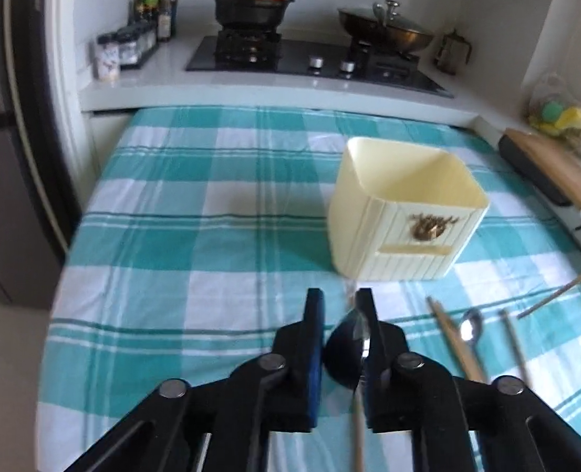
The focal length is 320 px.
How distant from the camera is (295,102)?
0.688m

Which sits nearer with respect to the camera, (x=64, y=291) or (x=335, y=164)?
(x=64, y=291)

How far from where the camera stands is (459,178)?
37.3cm

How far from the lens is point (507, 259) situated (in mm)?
434

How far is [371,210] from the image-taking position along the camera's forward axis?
30.9 cm

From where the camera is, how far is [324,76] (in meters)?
0.747

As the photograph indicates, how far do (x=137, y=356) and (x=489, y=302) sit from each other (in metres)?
0.431

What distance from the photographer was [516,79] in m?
0.793

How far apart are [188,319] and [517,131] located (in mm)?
851

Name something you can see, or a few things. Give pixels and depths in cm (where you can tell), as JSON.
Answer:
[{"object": "metal spoon", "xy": [353, 348]}, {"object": "cream square utensil holder", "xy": [405, 217], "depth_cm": 31.0}, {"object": "checked tablecloth", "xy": [214, 193], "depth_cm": 46.9}]

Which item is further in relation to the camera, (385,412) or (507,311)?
(507,311)

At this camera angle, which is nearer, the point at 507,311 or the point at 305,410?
the point at 305,410

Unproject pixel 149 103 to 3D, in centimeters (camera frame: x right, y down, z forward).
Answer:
(-32.3, -28.4, 63.2)

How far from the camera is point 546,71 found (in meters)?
0.731

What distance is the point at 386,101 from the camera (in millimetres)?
709

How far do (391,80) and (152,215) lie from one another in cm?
73.7

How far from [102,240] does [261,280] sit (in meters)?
0.220

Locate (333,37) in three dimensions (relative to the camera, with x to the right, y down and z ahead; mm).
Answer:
(146, -764, 1079)
